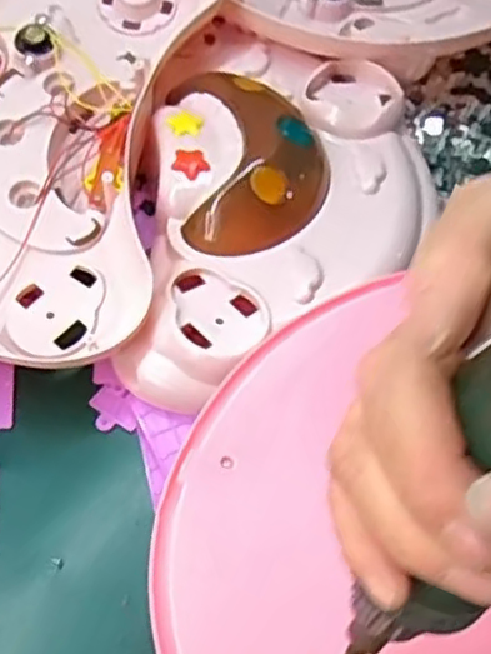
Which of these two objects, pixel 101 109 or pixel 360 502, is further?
pixel 101 109

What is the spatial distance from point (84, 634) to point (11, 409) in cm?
14.6

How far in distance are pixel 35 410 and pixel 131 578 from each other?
12.4 cm

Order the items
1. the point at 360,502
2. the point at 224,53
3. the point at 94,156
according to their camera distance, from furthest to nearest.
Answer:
the point at 224,53 > the point at 94,156 > the point at 360,502

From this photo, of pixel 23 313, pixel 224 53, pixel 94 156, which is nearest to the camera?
pixel 23 313

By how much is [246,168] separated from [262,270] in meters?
0.068

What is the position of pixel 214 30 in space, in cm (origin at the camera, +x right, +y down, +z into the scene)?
(-2.5, -20.7, 62.5)

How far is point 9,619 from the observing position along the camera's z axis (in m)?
0.387

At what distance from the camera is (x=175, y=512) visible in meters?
0.355

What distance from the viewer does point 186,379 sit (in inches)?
18.08

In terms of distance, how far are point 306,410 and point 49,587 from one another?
0.539ft

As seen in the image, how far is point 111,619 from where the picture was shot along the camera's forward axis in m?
0.389

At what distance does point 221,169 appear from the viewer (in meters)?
0.527

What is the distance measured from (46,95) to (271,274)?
204mm

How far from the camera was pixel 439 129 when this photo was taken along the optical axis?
632 millimetres

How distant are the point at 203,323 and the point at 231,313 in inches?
0.73

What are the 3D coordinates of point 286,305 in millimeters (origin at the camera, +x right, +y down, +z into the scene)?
(23, -10, 479)

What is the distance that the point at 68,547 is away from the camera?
1.350 feet

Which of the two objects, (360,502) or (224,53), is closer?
(360,502)

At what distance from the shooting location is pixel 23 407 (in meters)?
0.467

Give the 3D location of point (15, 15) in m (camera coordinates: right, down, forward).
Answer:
(-0.163, -0.212, 0.597)

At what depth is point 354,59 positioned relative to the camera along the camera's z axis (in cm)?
60.5
